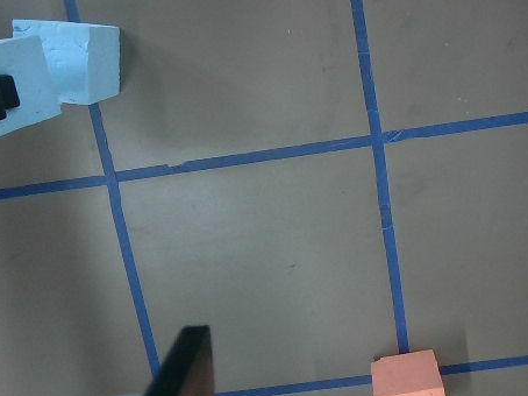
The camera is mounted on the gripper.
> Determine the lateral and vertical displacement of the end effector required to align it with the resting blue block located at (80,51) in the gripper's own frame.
It's 8 inches left and 4 inches up in the gripper's frame.
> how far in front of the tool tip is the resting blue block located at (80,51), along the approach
10 inches forward.
